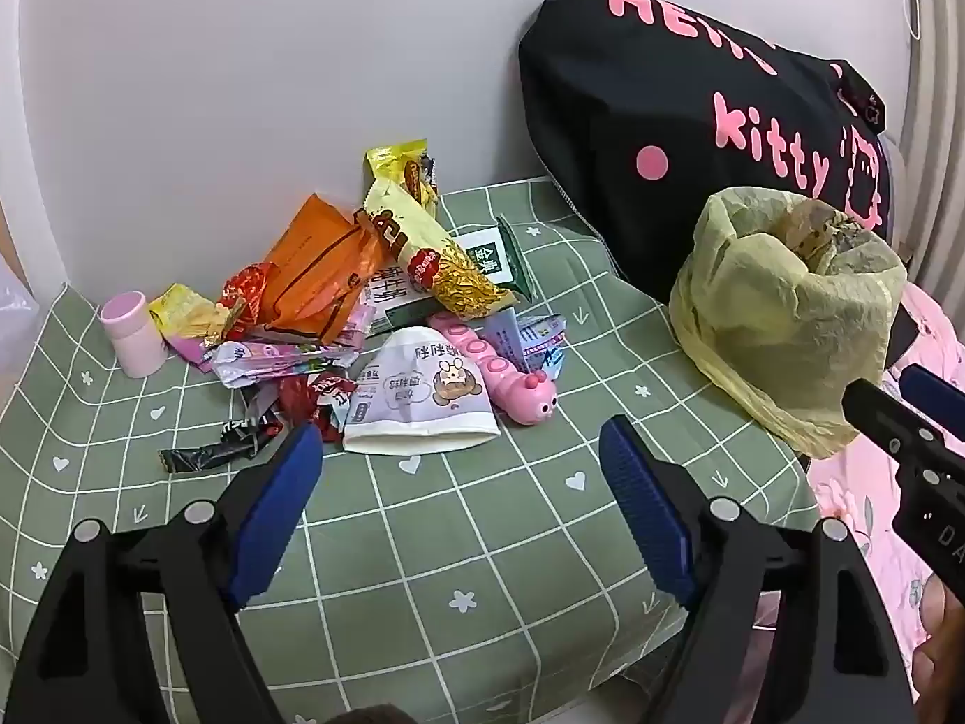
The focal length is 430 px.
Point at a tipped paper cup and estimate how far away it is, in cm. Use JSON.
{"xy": [417, 392], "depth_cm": 25.9}
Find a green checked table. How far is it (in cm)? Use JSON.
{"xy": [463, 541], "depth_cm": 19.6}
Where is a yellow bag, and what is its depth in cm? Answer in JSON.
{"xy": [787, 305], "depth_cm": 19.0}
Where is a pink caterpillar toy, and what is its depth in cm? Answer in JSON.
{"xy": [498, 371], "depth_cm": 27.7}
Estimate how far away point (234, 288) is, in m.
0.321
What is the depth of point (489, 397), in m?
0.274
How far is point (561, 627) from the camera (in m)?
0.156
